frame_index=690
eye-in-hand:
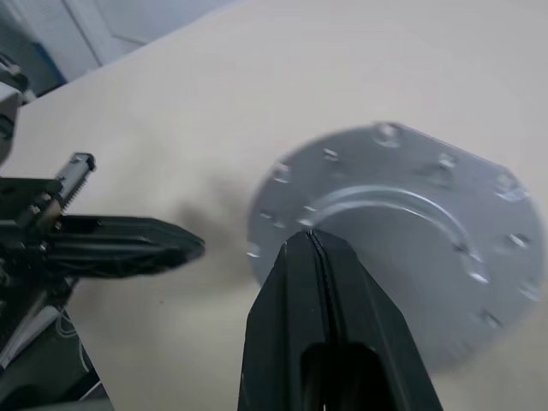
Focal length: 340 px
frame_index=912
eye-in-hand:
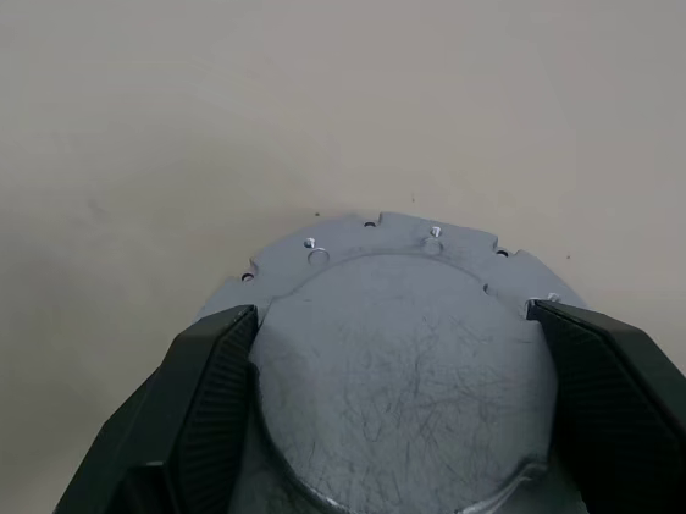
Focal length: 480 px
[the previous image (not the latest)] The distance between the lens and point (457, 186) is 9.4 centimeters.
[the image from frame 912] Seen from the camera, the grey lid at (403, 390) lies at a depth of 8.3 centimeters.
